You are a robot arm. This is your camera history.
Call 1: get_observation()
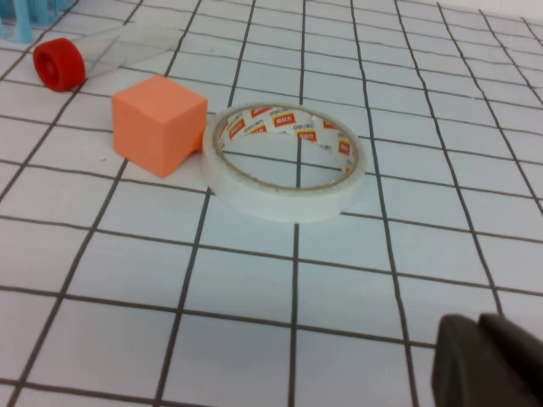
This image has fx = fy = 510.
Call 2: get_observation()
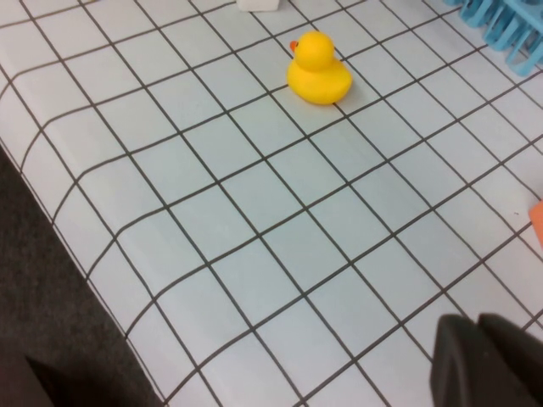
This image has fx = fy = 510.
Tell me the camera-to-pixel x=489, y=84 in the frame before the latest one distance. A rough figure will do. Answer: About 42 cm.
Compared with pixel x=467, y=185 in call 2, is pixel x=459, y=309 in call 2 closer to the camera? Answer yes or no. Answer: Yes.
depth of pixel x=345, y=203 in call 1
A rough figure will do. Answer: About 27 cm.
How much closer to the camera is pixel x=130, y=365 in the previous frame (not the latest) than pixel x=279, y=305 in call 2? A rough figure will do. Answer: 12 cm.
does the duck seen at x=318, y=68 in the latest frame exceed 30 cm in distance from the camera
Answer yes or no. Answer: Yes.
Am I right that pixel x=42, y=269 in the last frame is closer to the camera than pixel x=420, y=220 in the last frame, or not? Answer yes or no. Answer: No.
